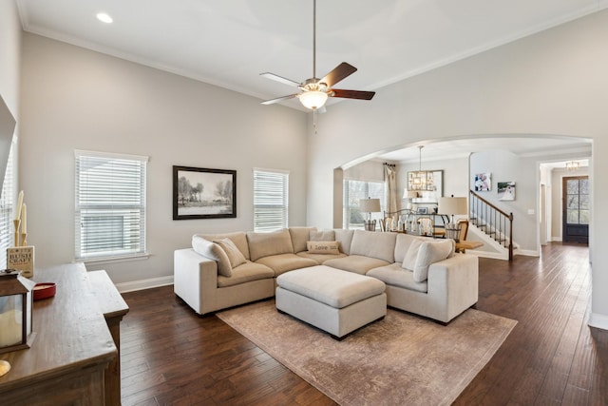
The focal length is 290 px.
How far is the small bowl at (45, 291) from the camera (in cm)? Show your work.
Edges: (32, 291), (56, 291)
Real span ≈ 13.0 cm
Span in pixels = 56 − 32 = 24 px
Depth = focal length × real span / span in pixels = 290 × 13.0 / 24 = 157.1 cm
